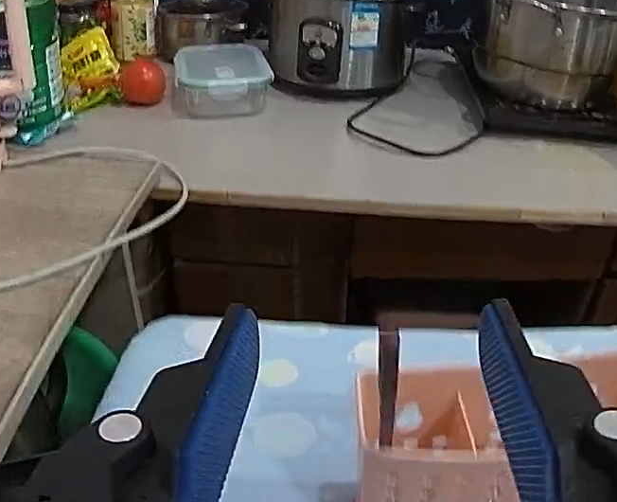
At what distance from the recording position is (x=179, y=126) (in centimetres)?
84.5

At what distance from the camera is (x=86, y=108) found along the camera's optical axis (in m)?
0.89

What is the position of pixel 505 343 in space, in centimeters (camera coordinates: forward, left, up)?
(10.1, -3.5, -1.8)

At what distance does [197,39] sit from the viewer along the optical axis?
1026 millimetres

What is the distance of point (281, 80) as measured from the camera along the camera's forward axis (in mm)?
955

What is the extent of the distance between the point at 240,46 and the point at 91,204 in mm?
482

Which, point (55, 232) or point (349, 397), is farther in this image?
point (55, 232)

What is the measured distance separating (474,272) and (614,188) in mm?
250

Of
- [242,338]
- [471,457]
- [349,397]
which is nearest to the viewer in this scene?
[242,338]

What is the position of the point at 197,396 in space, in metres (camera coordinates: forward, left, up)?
(0.093, 0.018, -0.024)

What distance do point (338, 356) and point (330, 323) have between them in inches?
18.07

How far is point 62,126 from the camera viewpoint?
0.82 meters

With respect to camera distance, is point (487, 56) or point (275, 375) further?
point (487, 56)

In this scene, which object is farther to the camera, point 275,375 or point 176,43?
point 176,43

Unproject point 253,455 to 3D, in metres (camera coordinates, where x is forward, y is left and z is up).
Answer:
(0.440, 0.046, -0.162)

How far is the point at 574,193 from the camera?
2.366ft

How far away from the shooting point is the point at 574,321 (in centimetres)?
100.3

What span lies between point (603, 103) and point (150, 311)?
0.83m

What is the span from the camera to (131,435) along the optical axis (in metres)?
0.08

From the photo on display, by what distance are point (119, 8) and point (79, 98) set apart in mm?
210

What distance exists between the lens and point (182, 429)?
0.09 m

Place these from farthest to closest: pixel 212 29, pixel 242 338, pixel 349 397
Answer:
pixel 212 29 > pixel 349 397 > pixel 242 338

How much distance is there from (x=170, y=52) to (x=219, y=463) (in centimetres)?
106.7
